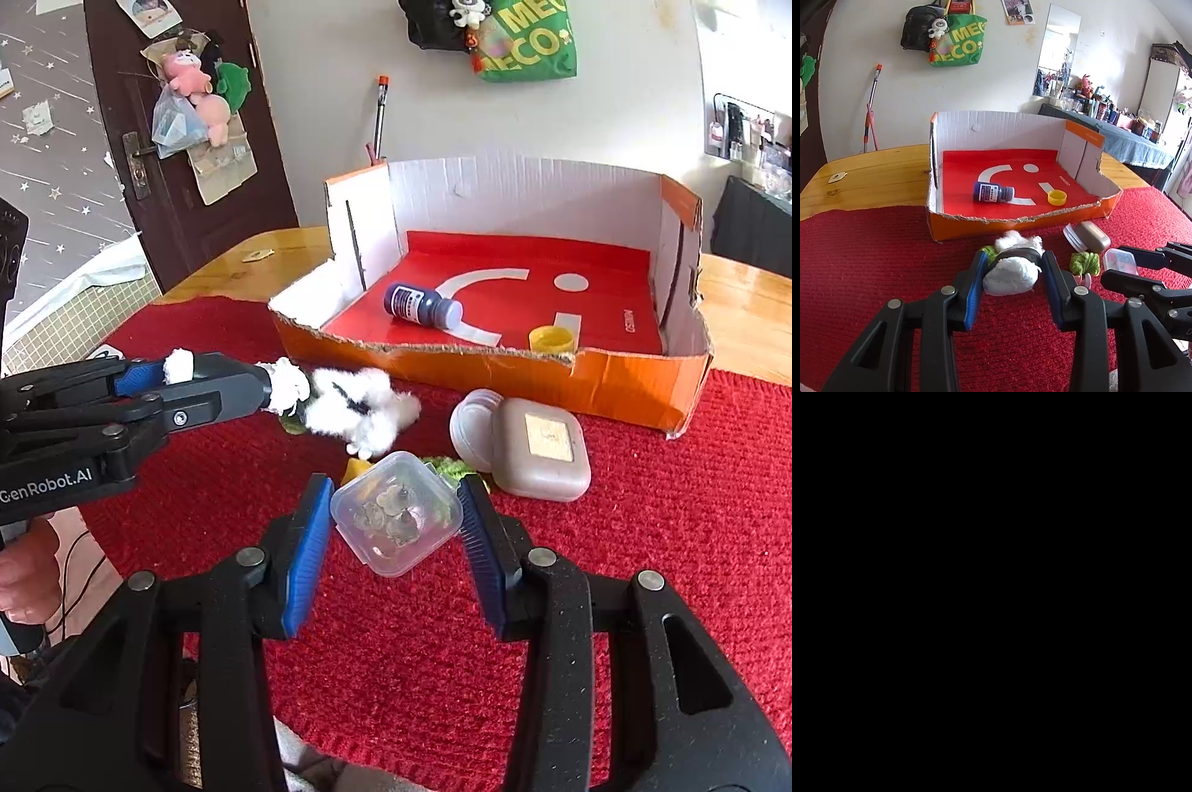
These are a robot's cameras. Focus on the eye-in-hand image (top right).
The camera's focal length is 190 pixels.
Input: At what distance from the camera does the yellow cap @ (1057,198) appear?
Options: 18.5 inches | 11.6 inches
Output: 11.6 inches
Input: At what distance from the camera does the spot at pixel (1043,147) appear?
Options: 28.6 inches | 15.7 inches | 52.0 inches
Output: 15.7 inches
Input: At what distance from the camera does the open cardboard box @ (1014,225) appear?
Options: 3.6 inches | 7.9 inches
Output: 7.9 inches
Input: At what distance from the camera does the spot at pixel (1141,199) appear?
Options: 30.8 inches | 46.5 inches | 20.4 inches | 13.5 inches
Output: 13.5 inches
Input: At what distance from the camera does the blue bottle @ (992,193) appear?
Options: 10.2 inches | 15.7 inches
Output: 10.2 inches
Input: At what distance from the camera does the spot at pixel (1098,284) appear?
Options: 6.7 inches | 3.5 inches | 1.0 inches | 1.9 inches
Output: 6.7 inches
